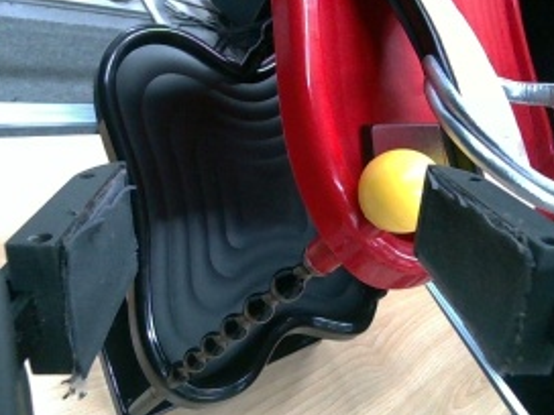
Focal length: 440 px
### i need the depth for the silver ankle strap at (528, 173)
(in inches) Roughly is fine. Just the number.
6

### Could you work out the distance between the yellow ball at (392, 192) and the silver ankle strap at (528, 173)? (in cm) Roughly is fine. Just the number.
4

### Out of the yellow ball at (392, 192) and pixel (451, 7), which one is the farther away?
pixel (451, 7)

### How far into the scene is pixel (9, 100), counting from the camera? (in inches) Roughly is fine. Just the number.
49

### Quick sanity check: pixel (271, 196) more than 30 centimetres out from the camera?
yes

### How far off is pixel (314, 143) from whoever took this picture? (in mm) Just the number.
178

